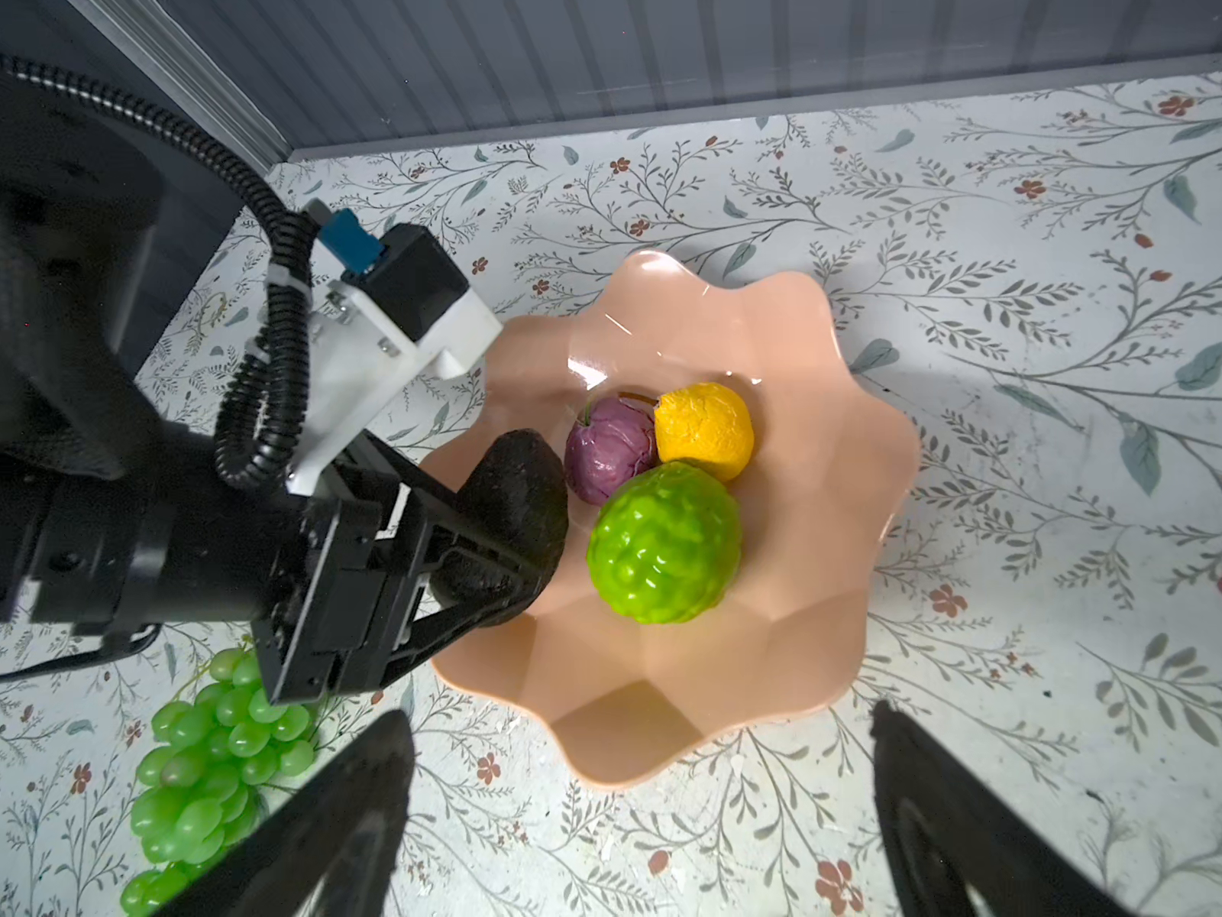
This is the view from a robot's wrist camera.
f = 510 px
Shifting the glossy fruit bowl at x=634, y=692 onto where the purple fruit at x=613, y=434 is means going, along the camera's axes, 1.2 centimetres to the left, 11.4 centimetres up and 3.1 centimetres forward.
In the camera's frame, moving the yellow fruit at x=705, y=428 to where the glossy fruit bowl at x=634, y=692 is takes 3.5 centimetres to the left, 11.7 centimetres down and 1.5 centimetres back.
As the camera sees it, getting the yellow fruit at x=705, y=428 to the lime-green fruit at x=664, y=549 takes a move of 2.2 centimetres to the left, 4.9 centimetres down and 4.0 centimetres back.
